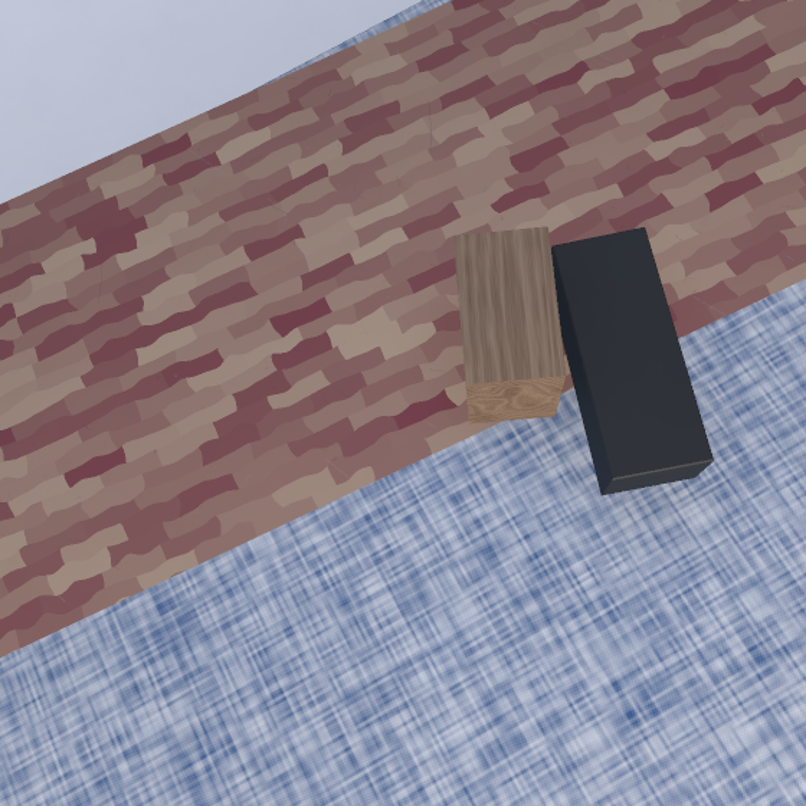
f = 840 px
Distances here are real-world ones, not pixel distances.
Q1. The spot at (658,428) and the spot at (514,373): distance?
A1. 3.0in

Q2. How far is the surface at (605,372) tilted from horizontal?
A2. 0 degrees

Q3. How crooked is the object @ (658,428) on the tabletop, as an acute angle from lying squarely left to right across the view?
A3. 80 degrees

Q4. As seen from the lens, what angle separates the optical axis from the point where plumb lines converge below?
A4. 18 degrees

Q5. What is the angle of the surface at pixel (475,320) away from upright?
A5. 90 degrees

